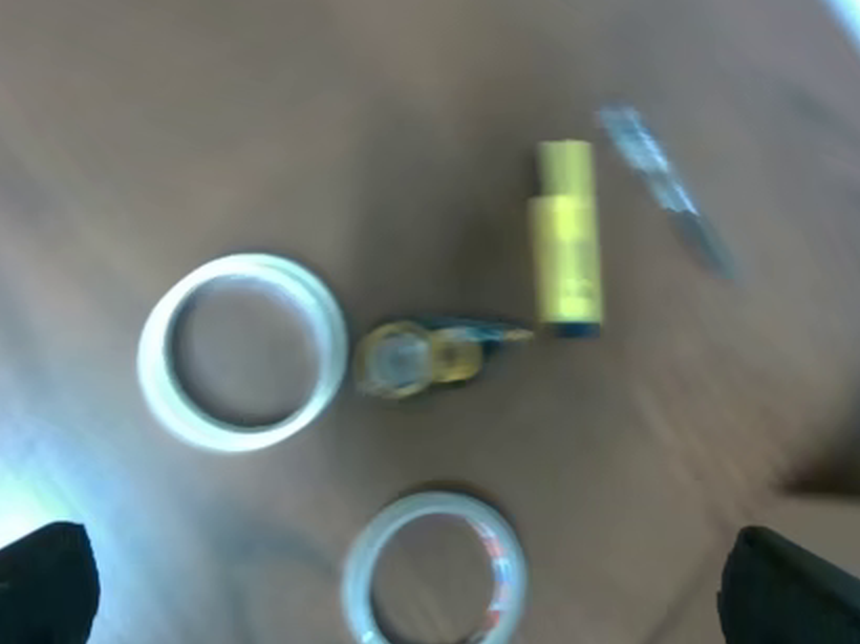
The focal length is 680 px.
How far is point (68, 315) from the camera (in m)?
0.328
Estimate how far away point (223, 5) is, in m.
0.371
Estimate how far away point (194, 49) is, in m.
0.363
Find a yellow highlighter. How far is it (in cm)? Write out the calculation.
Location: (563, 225)
Endpoints: (557, 141), (572, 335)
Apparent size = √((572 - 557)² + (335 - 141)²) = 195 px
Actual size ≈ 11.6 cm
Distance from the camera = focal length · actual size / apparent size = 680 · 11.6 / 195 = 40.5 cm
